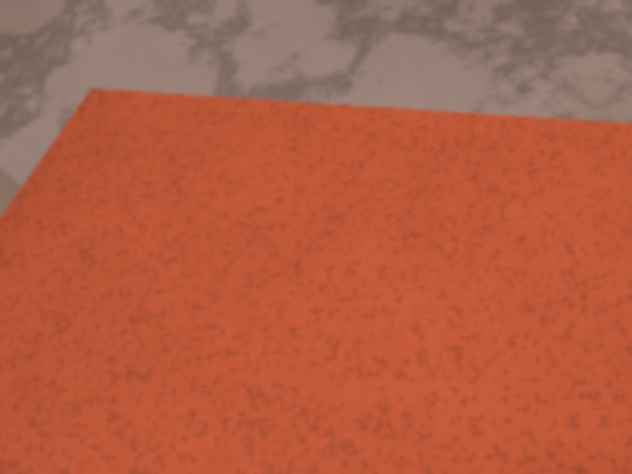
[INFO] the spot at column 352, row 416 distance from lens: 24.8 cm
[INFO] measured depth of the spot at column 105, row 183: 38.1 cm
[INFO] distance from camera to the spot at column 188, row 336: 30.0 cm
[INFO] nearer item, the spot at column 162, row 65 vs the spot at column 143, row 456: the spot at column 143, row 456
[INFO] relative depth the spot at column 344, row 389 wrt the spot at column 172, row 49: -140.0 cm
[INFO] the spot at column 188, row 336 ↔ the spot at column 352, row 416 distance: 8.9 cm
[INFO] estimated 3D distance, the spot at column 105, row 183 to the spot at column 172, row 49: 134.7 cm
